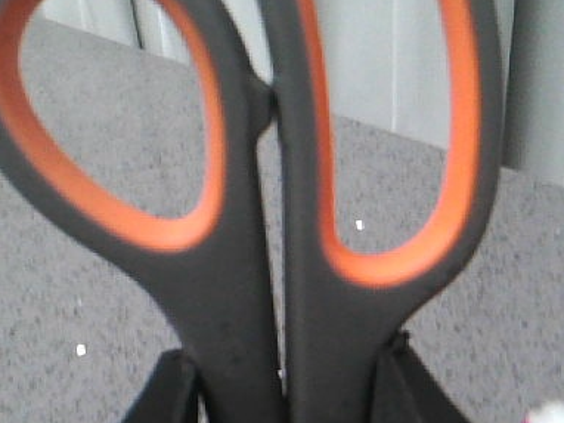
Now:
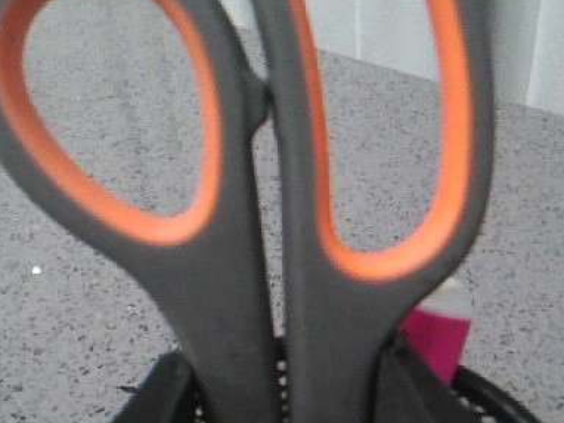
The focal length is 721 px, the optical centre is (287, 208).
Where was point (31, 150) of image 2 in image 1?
moved
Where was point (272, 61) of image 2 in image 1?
moved
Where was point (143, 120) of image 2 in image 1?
[183, 191]
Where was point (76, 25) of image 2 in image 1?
[115, 89]
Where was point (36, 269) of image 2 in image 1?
[81, 349]
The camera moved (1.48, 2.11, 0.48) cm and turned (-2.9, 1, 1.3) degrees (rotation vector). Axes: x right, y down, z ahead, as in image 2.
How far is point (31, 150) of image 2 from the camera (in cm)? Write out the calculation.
Match in image 1: it moved, so can't triangulate
Depth by eye ≈ 9.3 cm
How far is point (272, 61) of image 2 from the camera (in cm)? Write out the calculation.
Match in image 1: it moved, so can't triangulate
Depth by eye ≈ 9.2 cm
